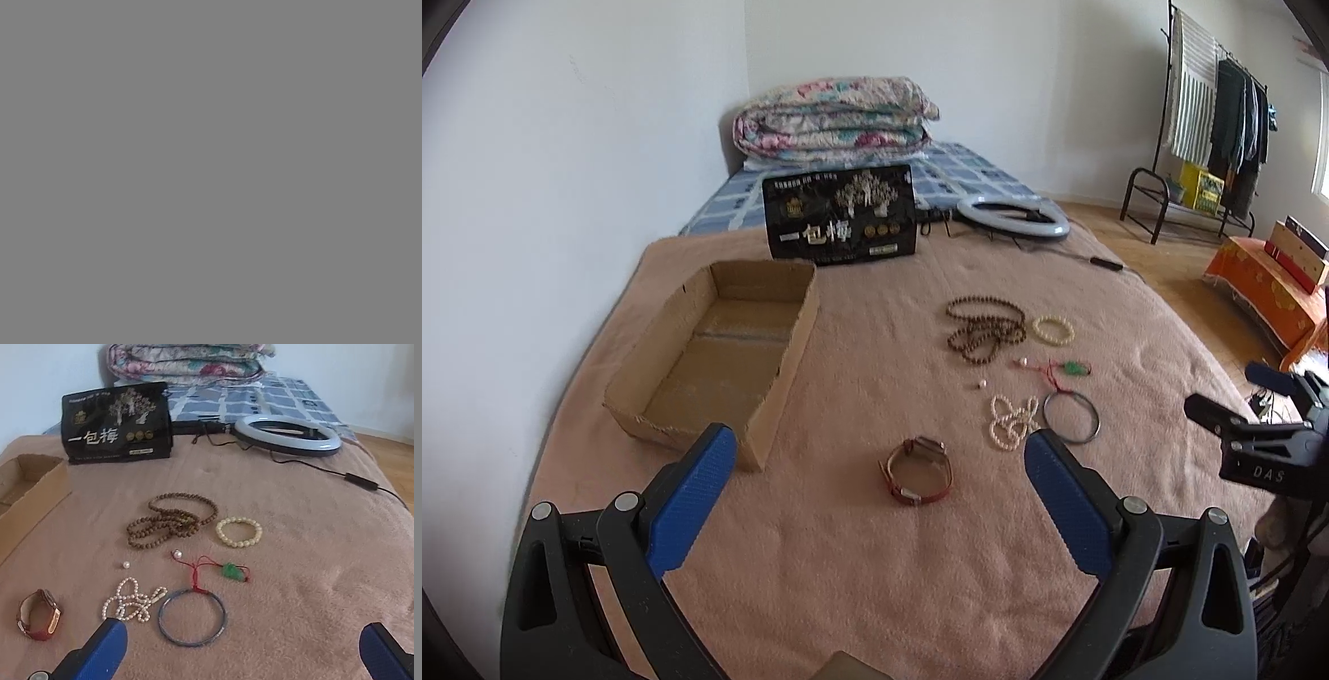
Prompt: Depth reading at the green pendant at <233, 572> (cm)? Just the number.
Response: 31.1

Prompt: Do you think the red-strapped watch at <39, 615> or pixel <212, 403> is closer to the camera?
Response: red-strapped watch at <39, 615>

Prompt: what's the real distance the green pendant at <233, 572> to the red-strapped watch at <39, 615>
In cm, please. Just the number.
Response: 23.6

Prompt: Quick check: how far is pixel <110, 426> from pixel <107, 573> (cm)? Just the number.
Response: 33.6

